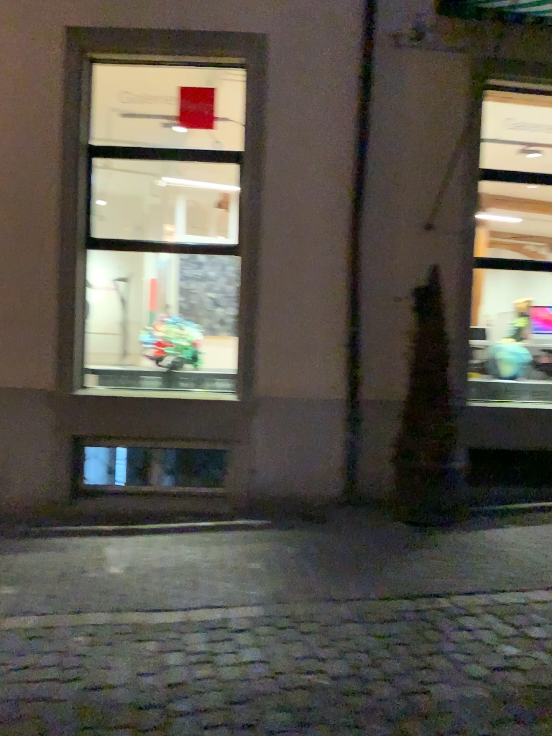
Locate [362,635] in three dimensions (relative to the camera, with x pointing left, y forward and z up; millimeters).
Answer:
(-462, 3232, -1457)

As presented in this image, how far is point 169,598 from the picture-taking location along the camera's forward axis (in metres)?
3.76

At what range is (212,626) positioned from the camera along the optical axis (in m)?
3.36

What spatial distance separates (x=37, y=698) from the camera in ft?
8.71

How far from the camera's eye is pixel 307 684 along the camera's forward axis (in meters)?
2.73

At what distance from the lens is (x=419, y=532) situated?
16.0ft

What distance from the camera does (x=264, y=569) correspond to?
13.9 ft

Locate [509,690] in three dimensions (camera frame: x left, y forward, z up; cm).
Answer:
(-102, 266, -143)

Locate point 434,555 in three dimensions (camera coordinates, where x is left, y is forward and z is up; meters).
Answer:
(-1.15, 4.40, -1.40)

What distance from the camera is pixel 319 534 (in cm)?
487

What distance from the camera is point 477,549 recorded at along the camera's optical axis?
447cm

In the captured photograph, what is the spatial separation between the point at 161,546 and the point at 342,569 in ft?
4.71

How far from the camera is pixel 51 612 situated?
358cm

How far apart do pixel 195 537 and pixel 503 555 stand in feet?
7.61
